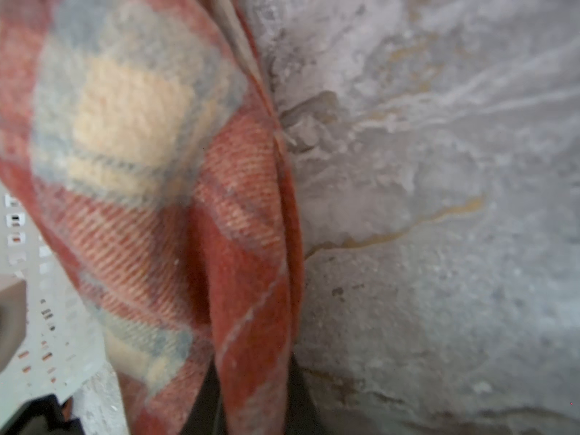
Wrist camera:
<question>I want the one farther from the camera, the spot at 141,159 or the spot at 480,369.</question>
<answer>The spot at 480,369.</answer>
<question>I want the one farther from the camera, the spot at 462,66 or the spot at 338,233.</question>
<answer>The spot at 338,233.</answer>
<question>I want the one farther from the camera, the spot at 455,302 or the spot at 269,63.</question>
<answer>The spot at 269,63.</answer>
<question>Measure how far the spot at 269,63 and the spot at 455,302 are from each other. [cm]</question>
<answer>Roughly 10 cm in a straight line.</answer>
